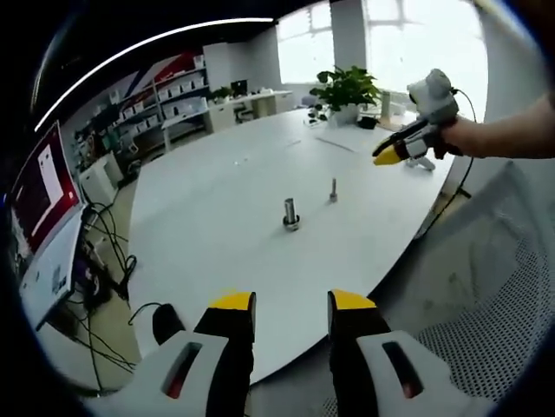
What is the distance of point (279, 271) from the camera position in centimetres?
31.2

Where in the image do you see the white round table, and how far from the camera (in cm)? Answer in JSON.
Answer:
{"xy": [217, 226], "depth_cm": 40.9}

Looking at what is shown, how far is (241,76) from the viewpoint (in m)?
4.220

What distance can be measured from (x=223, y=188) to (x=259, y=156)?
0.720 ft

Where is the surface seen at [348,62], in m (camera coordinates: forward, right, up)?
(2.057, 0.922, 2.305)

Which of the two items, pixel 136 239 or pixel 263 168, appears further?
pixel 263 168

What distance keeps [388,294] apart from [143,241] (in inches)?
23.19

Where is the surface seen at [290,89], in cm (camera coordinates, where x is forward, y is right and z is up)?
(359.1, 4.7, 280.6)

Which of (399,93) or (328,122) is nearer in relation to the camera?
(328,122)

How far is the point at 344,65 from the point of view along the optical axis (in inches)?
83.87

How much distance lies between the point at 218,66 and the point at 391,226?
5793 mm

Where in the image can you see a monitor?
[39, 187]

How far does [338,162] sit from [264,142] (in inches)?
14.67

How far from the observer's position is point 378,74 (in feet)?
6.270

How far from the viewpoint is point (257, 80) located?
4256 mm

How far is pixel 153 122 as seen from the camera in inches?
142.58

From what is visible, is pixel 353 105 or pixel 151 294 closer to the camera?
pixel 151 294

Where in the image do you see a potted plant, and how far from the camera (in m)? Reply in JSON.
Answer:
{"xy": [347, 87], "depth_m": 0.811}

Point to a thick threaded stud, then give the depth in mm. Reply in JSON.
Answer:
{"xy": [290, 212], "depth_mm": 357}

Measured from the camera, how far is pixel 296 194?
47.2 cm

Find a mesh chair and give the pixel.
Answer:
(468, 304)

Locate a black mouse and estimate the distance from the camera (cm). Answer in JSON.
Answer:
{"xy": [165, 318], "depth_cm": 22.5}

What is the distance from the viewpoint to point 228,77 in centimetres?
407.9
